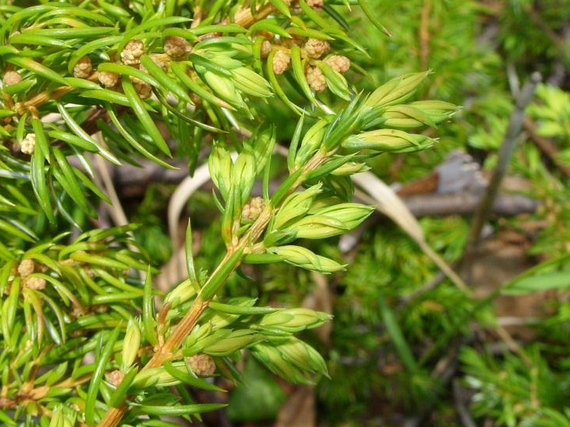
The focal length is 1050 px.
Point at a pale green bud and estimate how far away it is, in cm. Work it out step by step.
Position in the image: (387, 141)
Edges: (343, 141), (435, 141)
Apparent size = 435 - 343 = 92 px
Real size: about 1.2 cm
Depth = focal length * real size / apparent size = 1050 * 1.2 / 92 = 13.7 cm
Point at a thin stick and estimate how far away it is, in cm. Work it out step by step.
Position in the image: (500, 165)
Edges: (466, 259), (535, 73)
Apparent size = sqrt((535 - 466)^2 + (259 - 73)^2) = 198 px
Real size: about 4.8 cm
Depth = focal length * real size / apparent size = 1050 * 4.8 / 198 = 25.5 cm
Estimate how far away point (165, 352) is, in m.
0.146
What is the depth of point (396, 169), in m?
0.297
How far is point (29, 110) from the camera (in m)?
0.149
